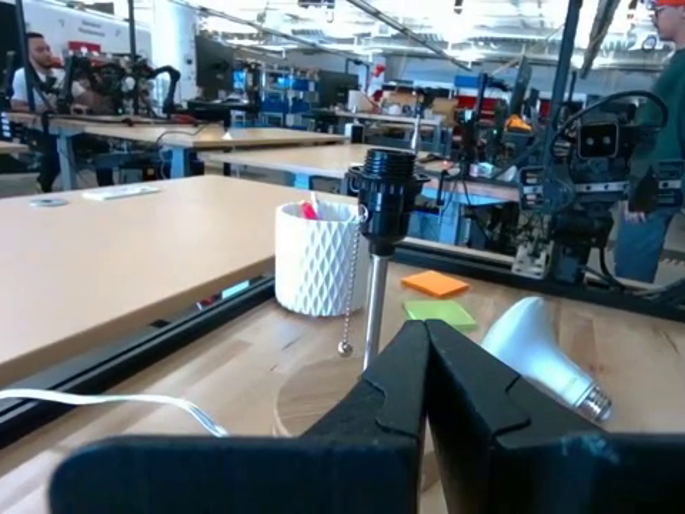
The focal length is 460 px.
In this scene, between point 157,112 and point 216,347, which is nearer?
point 216,347

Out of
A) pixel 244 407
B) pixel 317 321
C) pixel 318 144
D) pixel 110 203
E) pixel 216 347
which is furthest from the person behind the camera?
pixel 318 144

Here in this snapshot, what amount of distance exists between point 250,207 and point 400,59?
4.588 meters

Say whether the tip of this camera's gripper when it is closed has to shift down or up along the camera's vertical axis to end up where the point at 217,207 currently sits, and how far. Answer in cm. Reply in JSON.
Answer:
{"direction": "up", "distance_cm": 14.5}

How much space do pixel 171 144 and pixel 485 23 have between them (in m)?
3.996

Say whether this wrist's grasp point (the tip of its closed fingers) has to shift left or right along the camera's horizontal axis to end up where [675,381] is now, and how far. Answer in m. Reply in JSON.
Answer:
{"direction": "right", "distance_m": 0.340}

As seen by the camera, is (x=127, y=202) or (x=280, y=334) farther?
(x=127, y=202)

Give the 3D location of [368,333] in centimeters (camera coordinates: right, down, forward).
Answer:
(2.0, 5.5, 33.3)

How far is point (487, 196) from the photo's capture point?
6.696 feet

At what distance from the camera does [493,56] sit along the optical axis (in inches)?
197.03

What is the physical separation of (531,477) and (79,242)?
94.5 cm

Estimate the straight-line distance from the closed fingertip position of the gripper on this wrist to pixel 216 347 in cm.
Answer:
41.3

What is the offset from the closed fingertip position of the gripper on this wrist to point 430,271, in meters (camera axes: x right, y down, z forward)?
(0.123, 0.004, 0.634)

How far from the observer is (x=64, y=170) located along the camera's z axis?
10.646ft

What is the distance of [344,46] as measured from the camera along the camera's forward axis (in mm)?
5284

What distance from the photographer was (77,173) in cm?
330.8

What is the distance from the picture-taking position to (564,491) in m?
0.041

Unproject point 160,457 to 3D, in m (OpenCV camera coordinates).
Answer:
(-0.013, 0.015, 0.036)

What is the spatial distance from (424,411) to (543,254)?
794mm

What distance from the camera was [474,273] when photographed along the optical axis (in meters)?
0.739

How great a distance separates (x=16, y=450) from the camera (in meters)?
0.337

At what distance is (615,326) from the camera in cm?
59.3

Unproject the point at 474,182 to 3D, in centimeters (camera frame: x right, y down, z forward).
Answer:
(60.7, -34.3, 207.7)

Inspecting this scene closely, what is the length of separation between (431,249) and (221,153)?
189.4 cm

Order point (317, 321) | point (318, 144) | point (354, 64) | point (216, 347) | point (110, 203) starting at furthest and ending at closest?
point (354, 64)
point (318, 144)
point (110, 203)
point (317, 321)
point (216, 347)

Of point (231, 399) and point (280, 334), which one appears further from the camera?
point (280, 334)

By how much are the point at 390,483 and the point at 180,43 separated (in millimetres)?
5137
